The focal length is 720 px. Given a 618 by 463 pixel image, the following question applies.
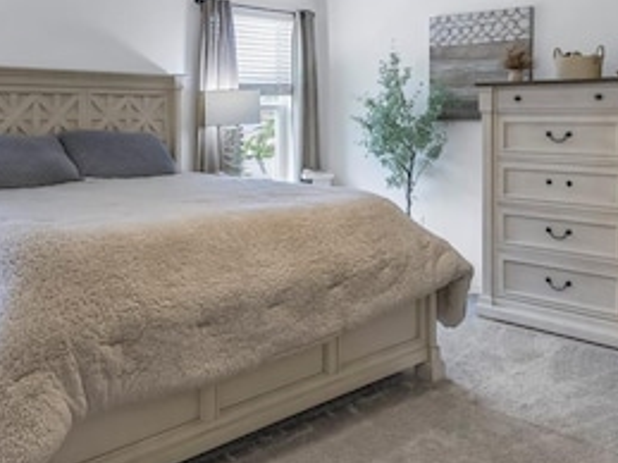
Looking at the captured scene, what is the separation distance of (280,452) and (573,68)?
2.88m

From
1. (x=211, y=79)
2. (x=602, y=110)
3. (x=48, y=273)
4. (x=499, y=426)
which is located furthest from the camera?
(x=211, y=79)

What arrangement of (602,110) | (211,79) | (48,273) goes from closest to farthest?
(48,273), (602,110), (211,79)

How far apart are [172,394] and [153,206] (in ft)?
2.71

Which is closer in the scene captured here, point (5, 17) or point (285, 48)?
point (5, 17)

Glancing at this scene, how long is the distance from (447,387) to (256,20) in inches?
136

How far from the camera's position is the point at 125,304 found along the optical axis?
87.5 inches

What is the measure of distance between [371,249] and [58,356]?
4.75 feet

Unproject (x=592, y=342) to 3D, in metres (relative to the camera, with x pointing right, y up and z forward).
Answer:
(1.58, -0.62, 4.21)

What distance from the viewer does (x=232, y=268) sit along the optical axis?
2.55 m

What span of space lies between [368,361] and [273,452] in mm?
677

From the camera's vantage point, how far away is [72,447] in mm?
2203

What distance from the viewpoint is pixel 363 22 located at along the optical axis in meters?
5.82

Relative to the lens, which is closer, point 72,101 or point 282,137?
point 72,101

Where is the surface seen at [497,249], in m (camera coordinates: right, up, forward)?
(1.17, -0.10, 4.62)

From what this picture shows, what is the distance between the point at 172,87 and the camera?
16.4 ft

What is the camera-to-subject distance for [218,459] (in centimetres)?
273

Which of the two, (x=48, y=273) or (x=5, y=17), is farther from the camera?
(x=5, y=17)

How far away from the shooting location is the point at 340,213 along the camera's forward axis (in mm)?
3051

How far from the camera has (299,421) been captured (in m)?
3.08

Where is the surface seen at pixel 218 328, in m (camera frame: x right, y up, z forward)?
(-0.32, -0.33, 2.48)

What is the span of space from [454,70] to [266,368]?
10.7ft

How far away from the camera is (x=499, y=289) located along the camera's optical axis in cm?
464
